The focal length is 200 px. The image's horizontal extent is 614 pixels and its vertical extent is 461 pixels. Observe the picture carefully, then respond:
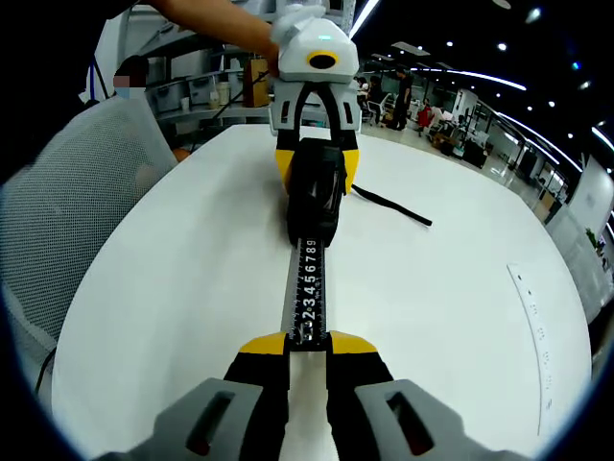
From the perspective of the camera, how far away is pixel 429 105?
151.60 inches

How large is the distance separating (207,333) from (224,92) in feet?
4.124

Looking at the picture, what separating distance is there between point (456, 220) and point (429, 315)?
0.645ft

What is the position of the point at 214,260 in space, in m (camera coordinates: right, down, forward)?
(-0.087, 0.021, 0.168)

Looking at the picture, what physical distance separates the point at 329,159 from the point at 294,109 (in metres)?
0.080

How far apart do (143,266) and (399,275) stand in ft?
0.826

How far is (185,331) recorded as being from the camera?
11.8 centimetres

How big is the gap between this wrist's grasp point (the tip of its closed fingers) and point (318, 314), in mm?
11

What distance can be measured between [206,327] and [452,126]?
17.330 ft

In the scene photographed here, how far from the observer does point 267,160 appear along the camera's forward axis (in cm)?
32.1

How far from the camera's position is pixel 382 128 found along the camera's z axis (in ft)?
12.005

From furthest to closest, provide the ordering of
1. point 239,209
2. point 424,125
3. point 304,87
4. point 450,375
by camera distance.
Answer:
1. point 424,125
2. point 239,209
3. point 304,87
4. point 450,375

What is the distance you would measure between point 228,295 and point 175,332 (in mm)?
55

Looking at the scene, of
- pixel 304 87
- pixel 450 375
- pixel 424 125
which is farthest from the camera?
pixel 424 125

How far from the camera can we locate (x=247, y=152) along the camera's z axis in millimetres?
344

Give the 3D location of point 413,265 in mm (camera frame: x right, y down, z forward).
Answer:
(105, 29, 189)

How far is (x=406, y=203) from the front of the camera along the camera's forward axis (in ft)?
0.894

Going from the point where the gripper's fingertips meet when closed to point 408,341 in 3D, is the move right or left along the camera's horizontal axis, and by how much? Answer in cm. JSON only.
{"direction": "right", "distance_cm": 7.3}

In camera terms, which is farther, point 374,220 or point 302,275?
point 374,220

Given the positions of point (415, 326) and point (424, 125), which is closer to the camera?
point (415, 326)

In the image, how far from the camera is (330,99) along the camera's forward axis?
0.176m

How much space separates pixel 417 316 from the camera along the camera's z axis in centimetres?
14.8

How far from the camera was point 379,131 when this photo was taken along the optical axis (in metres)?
3.396

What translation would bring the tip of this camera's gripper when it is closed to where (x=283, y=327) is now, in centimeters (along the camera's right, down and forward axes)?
(-2.4, 0.3, 0.9)

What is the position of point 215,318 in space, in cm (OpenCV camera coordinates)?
(-7.1, 6.1, 13.1)

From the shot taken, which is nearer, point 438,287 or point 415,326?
point 415,326

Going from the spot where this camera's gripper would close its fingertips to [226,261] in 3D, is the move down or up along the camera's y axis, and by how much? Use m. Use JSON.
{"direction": "up", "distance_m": 0.040}
